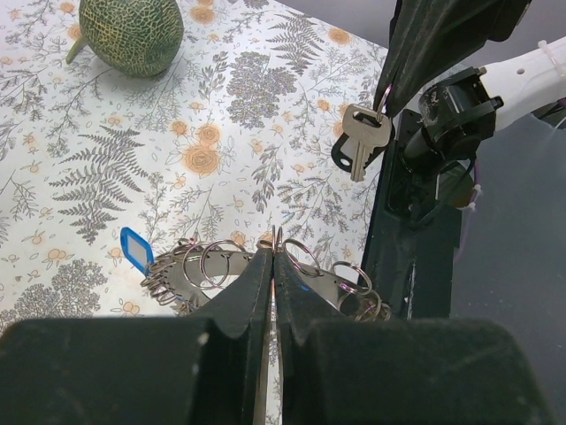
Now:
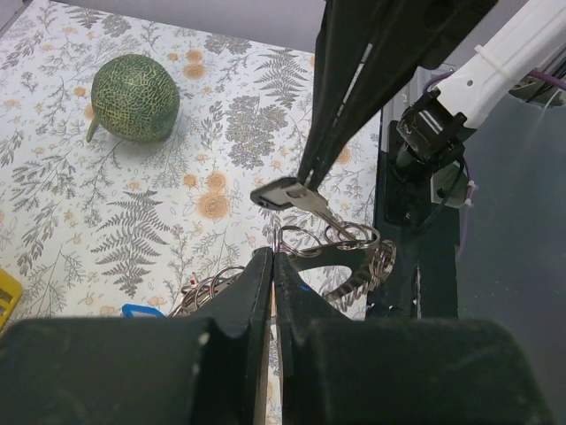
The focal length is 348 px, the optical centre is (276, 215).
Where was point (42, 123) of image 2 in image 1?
[15, 32]
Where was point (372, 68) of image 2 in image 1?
moved
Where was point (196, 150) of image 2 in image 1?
[192, 97]
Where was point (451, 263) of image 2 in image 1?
[448, 265]
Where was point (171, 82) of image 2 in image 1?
[176, 10]
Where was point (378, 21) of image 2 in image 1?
moved
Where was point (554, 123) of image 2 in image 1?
[563, 145]
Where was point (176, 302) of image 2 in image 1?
[142, 257]
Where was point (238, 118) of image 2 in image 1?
[243, 73]
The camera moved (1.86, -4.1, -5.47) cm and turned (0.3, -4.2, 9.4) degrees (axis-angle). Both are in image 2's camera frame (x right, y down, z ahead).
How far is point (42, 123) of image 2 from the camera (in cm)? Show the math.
Match in image 1: (15, 32)
Lens distortion: small
Without the rotation = (15, 32) rotated by (-0.3, 4.2, -9.4) degrees = (29, 84)
Shift in y = 84 - 123 = -39 px
Pixels from centre = 84 - 215 = -131 px
Depth = (focal length * move down - pixels from centre * move ahead) / shift = (348 * (-4.1) - (-131) * (-5.47)) / (-39) = (-1426.8 - 716.57) / (-39) = -2143.37 / (-39) = 55.0 cm
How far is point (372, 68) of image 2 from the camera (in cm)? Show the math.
Match in image 1: it moved, so can't triangulate
Depth by eye: about 12.2 cm
